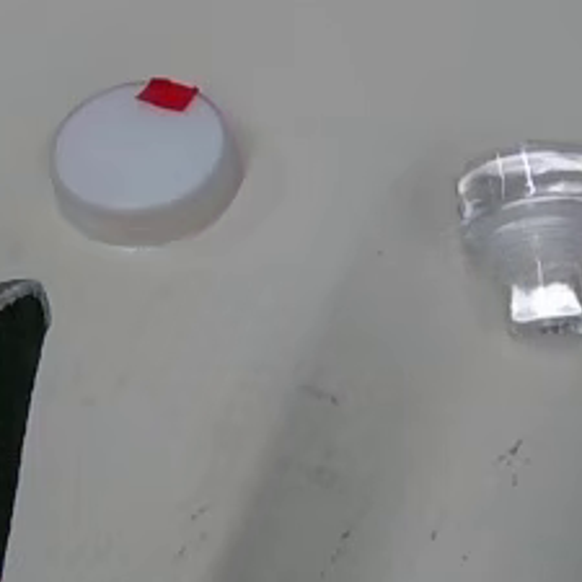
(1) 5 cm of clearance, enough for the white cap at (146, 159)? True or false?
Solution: true
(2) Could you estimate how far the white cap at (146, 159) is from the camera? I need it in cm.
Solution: Maybe 21 cm.
